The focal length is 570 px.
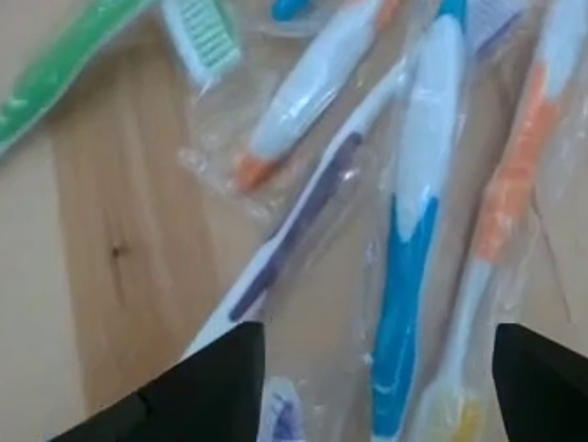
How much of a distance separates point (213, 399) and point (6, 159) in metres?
0.115

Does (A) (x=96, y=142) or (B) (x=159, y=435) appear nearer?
(B) (x=159, y=435)

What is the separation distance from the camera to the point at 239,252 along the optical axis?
15.4 centimetres

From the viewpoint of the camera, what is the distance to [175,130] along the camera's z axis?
161mm

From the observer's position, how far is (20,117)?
157 millimetres

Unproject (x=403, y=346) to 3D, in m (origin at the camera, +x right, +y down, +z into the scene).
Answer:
(0.027, 0.031, 0.139)

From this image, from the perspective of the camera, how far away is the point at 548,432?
81mm

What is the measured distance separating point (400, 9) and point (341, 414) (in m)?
0.117

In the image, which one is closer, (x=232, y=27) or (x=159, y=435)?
(x=159, y=435)

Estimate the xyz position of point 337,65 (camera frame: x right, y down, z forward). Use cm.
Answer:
(1.2, -4.3, 16.1)

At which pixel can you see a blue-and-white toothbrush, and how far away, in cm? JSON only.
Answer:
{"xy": [405, 247], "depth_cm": 14.2}

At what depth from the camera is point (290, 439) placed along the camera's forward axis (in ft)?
0.468

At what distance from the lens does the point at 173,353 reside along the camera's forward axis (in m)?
0.148

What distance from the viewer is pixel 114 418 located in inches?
2.65

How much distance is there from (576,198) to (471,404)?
67 mm

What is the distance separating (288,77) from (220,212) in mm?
42

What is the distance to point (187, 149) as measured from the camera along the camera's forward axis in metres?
0.159

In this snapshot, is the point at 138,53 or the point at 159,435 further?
the point at 138,53
